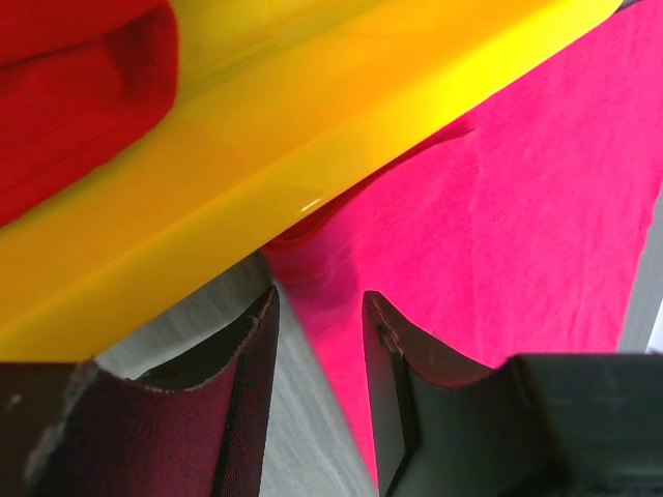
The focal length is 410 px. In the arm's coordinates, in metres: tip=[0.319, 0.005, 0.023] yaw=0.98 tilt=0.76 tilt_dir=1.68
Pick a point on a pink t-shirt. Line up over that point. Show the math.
Pink t-shirt: at (500, 233)
Spot straight below the gripper: (304, 286)
Gap right in the picture ≈ 0.129 m
Gap up in the picture ≈ -0.006 m (measured in the arm's xy plane; from this camera angle, the point appears above the landing spot)
Picture right, in the arm's axes = (cos(yaw), sin(yaw)) = (cos(0.98), sin(0.98)) = (0.557, 0.830)
Picture up, in the arm's axes = (-sin(yaw), cos(yaw)) = (-0.830, 0.557)
Move = gap right × picture right + gap up × picture up = 0.129 × (0.557, 0.830) + (-0.006) × (-0.830, 0.557) = (0.077, 0.104) m
Target = tip + move = (0.319, 0.005) + (0.077, 0.104) = (0.396, 0.109) m
Distance to move = √(0.077² + 0.104²) = 0.129 m
Lined up already (within 0.02 m)? 0.129 ≥ 0.02, so no
